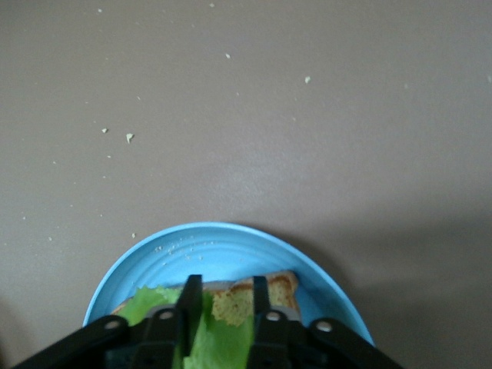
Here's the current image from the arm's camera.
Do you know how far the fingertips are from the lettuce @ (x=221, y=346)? ~0.03 meters.
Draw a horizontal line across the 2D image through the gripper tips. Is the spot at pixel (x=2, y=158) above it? Yes.
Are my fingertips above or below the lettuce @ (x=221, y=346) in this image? Above.
